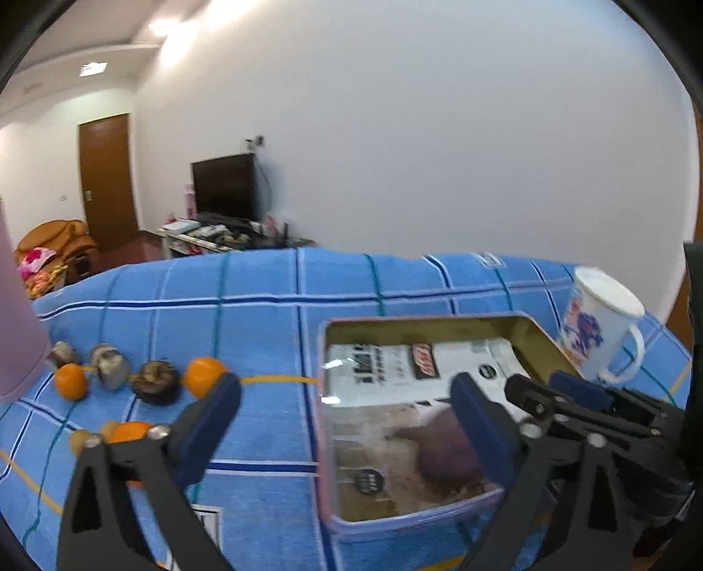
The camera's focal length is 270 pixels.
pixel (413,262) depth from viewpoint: 295 mm
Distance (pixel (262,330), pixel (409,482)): 177 mm
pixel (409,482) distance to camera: 137 mm
